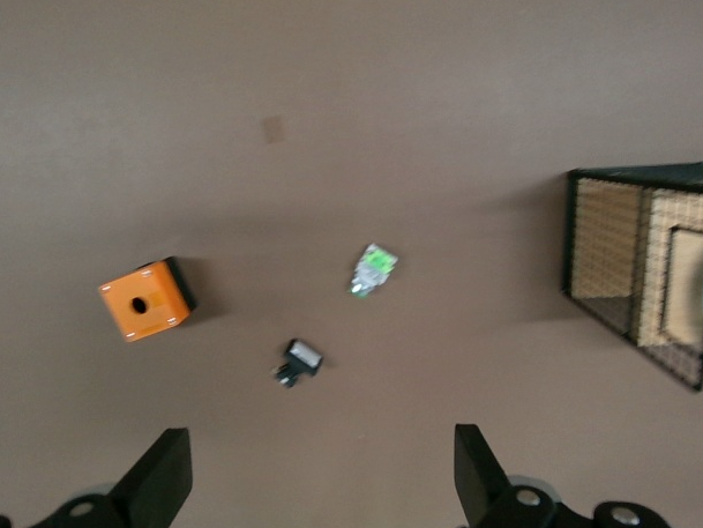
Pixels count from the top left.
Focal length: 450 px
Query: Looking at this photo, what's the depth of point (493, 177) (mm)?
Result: 540 mm
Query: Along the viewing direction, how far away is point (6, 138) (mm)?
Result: 552 mm
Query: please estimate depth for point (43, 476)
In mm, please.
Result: 678 mm
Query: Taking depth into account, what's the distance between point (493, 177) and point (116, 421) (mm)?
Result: 624 mm
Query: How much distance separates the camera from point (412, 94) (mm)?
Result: 520 mm
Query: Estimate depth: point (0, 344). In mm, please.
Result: 625 mm
